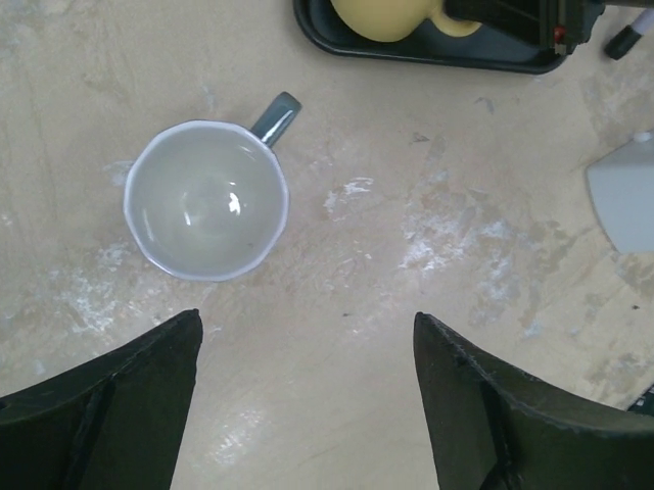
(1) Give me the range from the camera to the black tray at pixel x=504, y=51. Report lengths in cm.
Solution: 37.6 cm
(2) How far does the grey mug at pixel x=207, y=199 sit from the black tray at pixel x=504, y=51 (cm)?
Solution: 28.5 cm
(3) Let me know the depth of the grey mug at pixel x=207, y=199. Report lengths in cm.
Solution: 27.2 cm
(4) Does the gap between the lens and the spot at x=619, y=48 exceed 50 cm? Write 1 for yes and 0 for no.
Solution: 0
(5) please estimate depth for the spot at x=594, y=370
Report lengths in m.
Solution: 0.423 m
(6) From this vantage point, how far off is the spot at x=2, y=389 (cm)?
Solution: 31.0 cm
